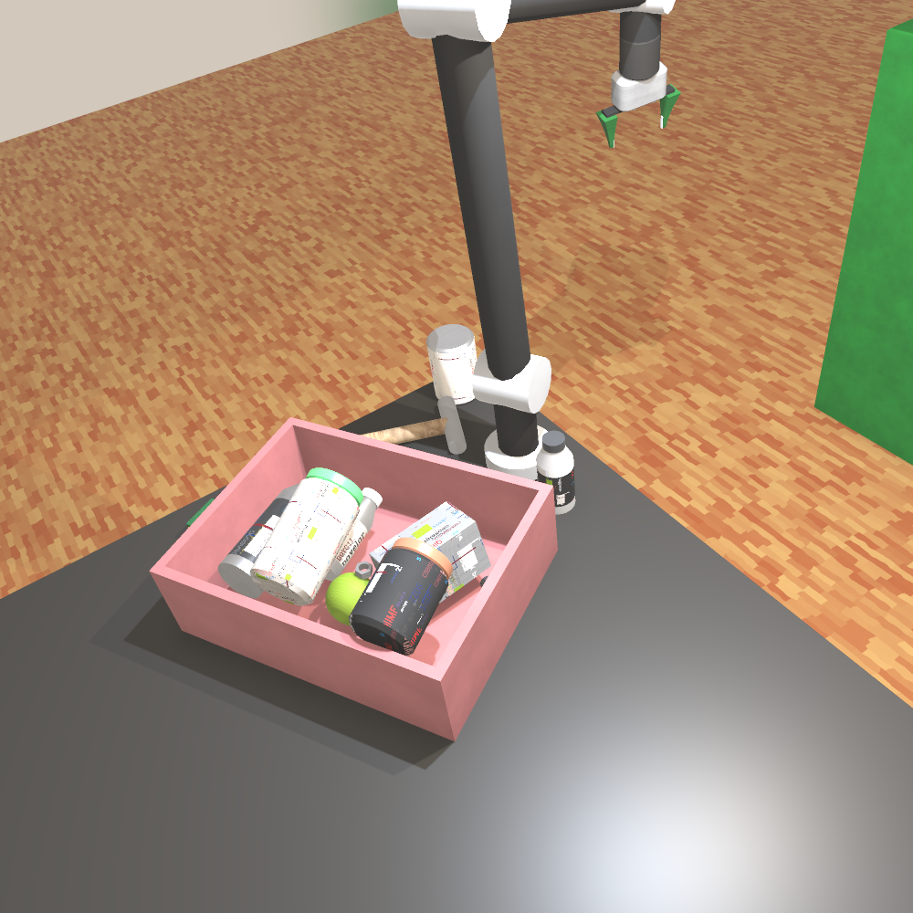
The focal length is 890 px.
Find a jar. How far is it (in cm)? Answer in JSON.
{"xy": [402, 596], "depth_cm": 94.7}
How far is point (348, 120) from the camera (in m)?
4.42
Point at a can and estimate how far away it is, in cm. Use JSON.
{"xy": [452, 362], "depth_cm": 135.8}
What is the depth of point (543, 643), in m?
1.07
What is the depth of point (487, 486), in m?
1.13
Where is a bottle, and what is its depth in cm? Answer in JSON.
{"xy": [557, 470], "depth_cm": 116.6}
